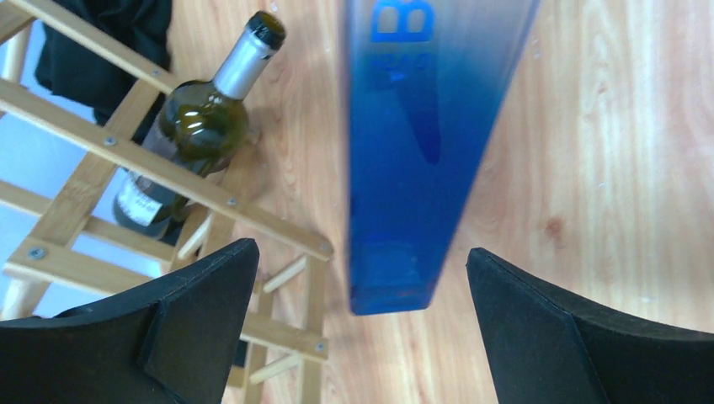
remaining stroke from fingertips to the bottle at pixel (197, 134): 0.17 meters
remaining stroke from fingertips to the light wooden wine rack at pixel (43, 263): 0.03 meters
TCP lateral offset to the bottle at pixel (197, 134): left by 0.15 meters
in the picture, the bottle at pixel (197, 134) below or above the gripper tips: above
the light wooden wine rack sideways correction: left by 0.20 meters
